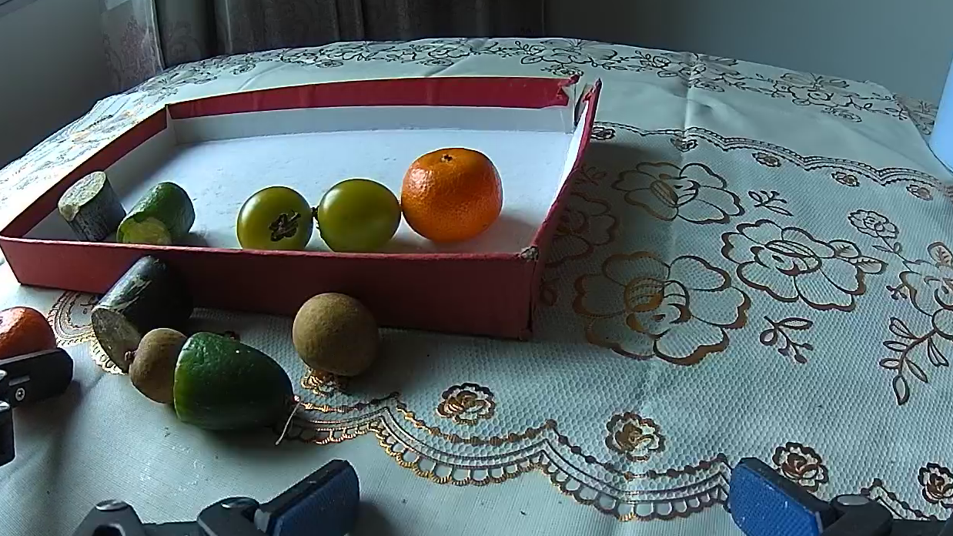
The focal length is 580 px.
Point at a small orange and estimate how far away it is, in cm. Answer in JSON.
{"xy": [449, 189], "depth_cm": 22.6}
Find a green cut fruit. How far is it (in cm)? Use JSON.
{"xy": [227, 386], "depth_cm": 15.6}
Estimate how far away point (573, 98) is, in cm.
32.1
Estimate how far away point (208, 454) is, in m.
0.160
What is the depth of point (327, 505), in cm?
11.2
